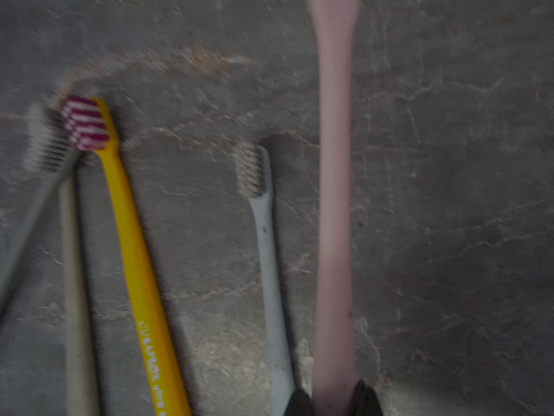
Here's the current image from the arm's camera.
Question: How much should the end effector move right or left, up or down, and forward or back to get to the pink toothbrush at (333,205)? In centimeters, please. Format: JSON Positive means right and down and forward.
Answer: {"right_cm": 0.1, "down_cm": -4.8, "forward_cm": 1.7}

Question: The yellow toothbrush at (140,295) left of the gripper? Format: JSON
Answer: {"value": true}

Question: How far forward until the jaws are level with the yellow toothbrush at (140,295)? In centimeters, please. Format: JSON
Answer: {"value_cm": 6.0}

